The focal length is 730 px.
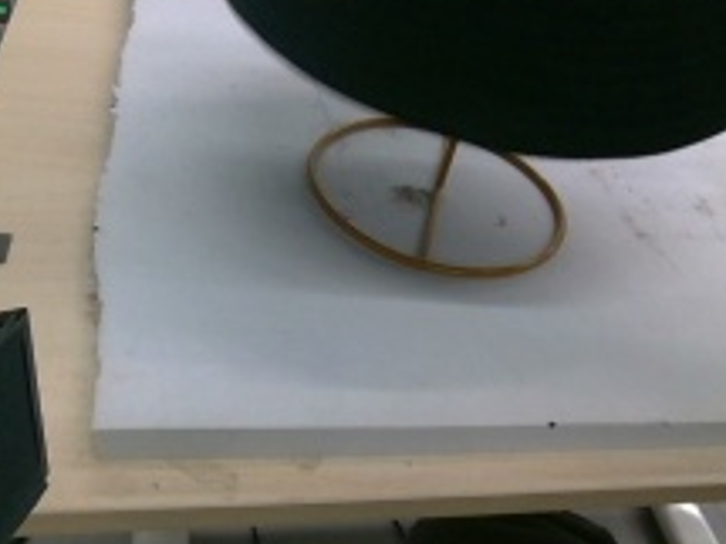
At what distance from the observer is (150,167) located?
0.404 m

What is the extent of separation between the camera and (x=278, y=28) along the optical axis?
0.937ft

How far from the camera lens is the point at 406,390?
323 mm

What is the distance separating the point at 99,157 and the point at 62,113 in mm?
55

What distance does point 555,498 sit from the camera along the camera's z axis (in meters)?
0.325

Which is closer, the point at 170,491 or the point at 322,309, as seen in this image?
the point at 170,491

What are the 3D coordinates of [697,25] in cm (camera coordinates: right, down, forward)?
(11.9, -8.8, 27.1)

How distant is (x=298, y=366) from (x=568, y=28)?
0.559 ft

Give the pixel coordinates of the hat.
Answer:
(514, 15)

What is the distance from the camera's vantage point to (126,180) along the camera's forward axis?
1.281 ft

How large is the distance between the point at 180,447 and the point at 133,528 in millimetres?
36

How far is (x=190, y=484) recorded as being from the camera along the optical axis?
282 mm

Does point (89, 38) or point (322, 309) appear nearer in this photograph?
point (322, 309)

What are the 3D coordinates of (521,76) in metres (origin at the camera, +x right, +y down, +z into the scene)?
(0.055, -0.068, 0.262)

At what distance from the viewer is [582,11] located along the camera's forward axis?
0.261 metres

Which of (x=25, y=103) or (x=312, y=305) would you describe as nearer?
(x=312, y=305)

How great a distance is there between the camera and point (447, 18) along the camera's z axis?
263 mm

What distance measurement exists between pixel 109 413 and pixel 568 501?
0.665ft
